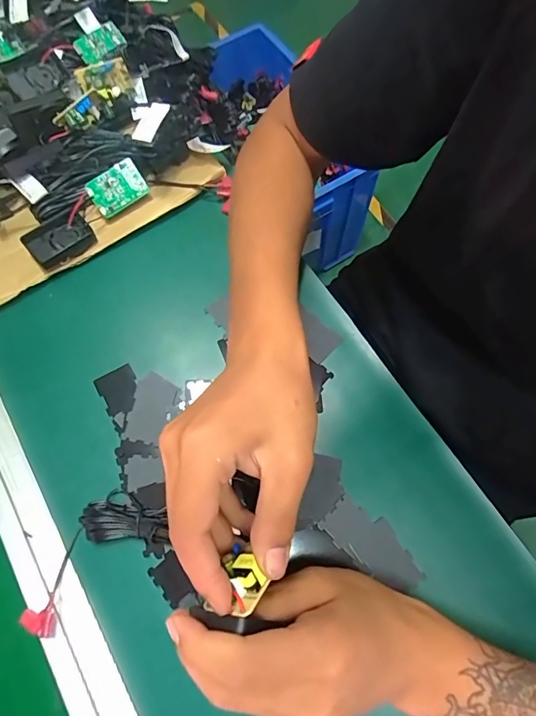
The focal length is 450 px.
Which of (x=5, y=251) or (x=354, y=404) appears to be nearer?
(x=354, y=404)

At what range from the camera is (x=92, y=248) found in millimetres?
432

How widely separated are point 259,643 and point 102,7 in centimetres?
59.8

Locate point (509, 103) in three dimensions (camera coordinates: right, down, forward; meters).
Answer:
(0.131, -0.138, 0.243)

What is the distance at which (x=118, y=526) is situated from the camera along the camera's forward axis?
33.2cm

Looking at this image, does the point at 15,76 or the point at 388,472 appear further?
the point at 15,76

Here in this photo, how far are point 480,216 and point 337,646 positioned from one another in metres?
0.28

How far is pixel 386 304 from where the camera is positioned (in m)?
0.50

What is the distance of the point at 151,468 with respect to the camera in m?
0.36

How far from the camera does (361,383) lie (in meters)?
0.39

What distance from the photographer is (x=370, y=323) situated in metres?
0.53

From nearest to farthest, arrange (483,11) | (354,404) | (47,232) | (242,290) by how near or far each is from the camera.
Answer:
(483,11), (242,290), (354,404), (47,232)

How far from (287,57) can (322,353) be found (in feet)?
3.71

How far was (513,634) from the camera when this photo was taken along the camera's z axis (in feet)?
1.04

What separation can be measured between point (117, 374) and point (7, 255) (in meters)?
0.18

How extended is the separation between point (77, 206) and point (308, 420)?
0.34m

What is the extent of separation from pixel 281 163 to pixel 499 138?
170 mm

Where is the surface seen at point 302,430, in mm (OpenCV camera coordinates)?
(20, 41, 252)

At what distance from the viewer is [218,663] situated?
8.24 inches

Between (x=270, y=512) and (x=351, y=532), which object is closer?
(x=270, y=512)

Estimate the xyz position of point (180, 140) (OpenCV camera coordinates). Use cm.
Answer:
(-8.9, -22.2, 45.7)

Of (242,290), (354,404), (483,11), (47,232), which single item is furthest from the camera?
(47,232)

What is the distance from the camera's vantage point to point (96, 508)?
0.34m
